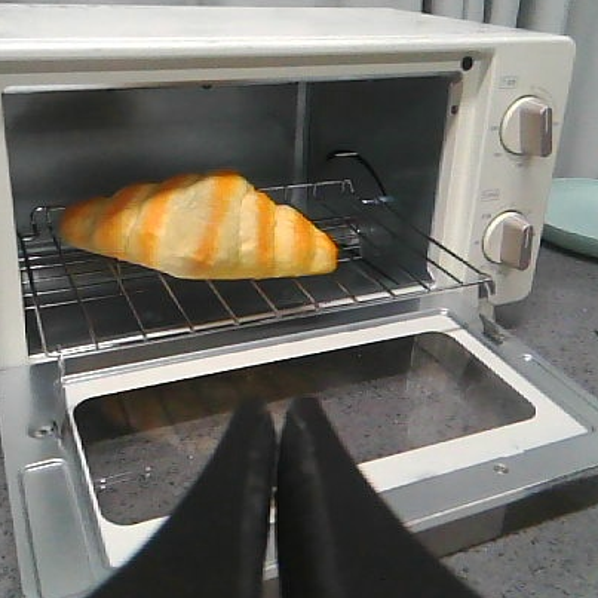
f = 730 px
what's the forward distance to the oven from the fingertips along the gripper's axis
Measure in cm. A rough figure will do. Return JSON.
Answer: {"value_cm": 39}
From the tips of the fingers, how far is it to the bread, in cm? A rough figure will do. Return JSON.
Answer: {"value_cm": 26}
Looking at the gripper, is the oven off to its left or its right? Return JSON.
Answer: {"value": "right"}
